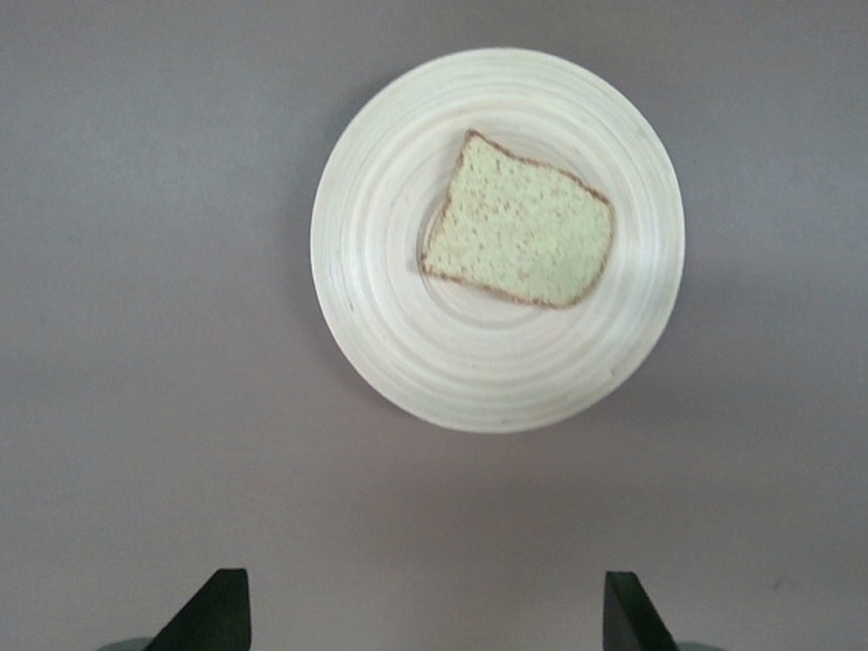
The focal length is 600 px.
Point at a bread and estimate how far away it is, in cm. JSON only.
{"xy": [524, 232], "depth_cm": 48.9}
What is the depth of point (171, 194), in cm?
48.7
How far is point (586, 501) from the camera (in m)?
0.592
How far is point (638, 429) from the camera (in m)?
0.579
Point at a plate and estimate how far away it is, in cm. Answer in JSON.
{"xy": [471, 361], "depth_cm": 52.6}
